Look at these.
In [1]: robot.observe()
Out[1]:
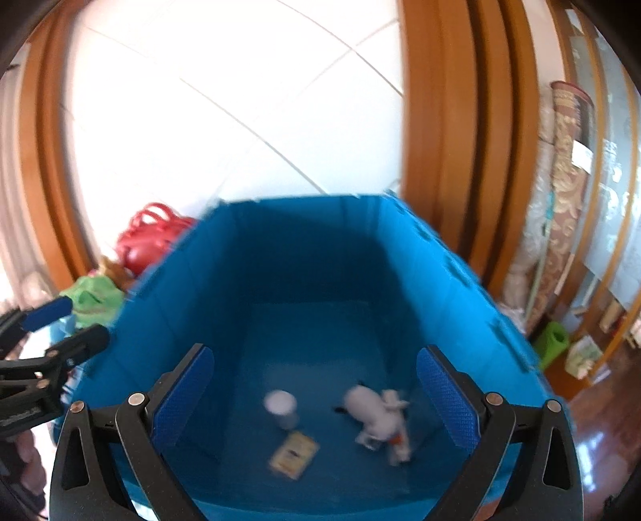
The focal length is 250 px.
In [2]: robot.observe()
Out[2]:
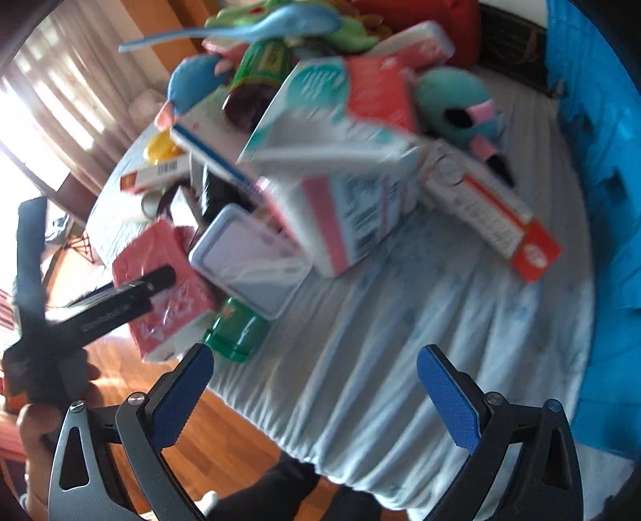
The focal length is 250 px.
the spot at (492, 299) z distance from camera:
151 millimeters
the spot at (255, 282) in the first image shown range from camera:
517 millimeters
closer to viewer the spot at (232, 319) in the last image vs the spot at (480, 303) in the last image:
the spot at (480, 303) in the last image
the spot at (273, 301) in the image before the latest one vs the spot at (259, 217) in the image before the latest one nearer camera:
the spot at (259, 217) in the image before the latest one
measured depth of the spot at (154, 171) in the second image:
242 millimeters
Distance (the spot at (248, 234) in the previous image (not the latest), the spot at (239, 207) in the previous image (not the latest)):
57 millimeters
